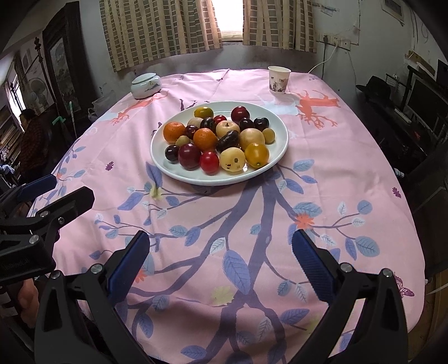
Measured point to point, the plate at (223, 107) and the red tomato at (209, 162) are 19.4 cm apart.
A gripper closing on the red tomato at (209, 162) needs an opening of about 3.0 cm.
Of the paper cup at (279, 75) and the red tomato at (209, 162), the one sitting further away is the paper cup.
